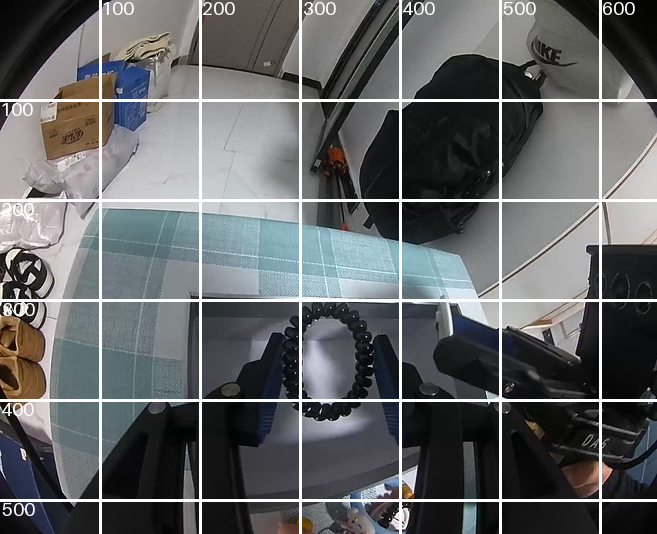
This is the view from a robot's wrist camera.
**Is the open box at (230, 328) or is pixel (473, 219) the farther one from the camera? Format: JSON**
{"value": "pixel (473, 219)"}

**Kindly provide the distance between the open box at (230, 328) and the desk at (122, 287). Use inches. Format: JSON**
{"value_in": 3.6}

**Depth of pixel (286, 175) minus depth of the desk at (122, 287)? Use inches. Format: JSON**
{"value_in": 32.0}

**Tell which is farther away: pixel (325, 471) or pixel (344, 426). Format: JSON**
{"value": "pixel (344, 426)"}

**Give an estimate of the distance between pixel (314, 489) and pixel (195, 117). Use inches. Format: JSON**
{"value_in": 55.2}

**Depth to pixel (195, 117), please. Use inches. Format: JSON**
{"value_in": 36.9}

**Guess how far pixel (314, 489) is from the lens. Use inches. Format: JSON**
{"value_in": 3.4}

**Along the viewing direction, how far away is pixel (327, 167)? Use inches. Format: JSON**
{"value_in": 39.0}

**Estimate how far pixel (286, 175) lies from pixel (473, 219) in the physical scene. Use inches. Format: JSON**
{"value_in": 29.3}

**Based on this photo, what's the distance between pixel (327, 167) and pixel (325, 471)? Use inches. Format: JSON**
{"value_in": 41.3}

